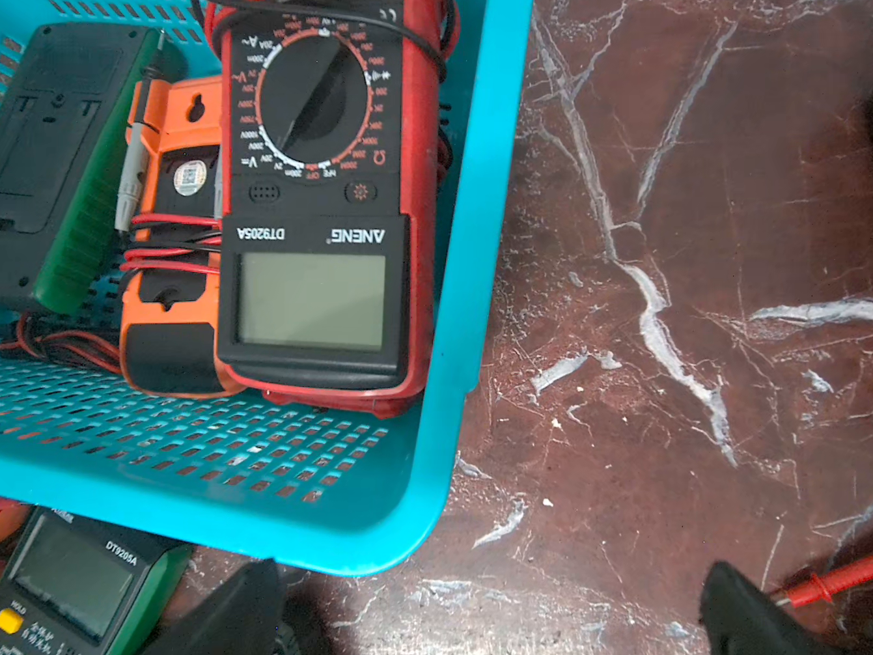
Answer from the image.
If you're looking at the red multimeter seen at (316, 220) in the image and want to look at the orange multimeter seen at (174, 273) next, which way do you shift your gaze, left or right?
left
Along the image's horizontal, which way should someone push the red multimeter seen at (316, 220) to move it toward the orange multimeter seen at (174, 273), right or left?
left
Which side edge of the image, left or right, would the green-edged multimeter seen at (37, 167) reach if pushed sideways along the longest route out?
right
